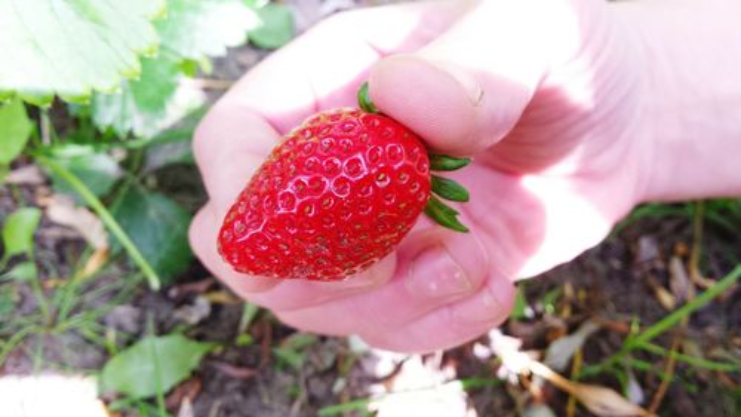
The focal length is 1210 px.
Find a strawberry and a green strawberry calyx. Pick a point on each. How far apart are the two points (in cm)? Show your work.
Strawberry: pixel (337, 196), depth ≈ 25.8 cm
Green strawberry calyx: pixel (436, 181), depth ≈ 27.1 cm
Difference across the image ≈ 2.2 cm
Depth difference = 27.1 - 25.8 = 1.3 cm
Distance = sqrt(difference across the image^2 + depth difference^2) = sqrt(2.2^2 + 1.3^2) = 2.6 cm
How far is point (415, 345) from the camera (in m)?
0.342
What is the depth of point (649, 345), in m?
0.380
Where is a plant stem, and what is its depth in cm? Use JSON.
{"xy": [105, 220], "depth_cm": 37.4}
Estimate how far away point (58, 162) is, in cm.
38.3
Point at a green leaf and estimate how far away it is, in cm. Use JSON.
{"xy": [153, 365], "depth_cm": 35.9}
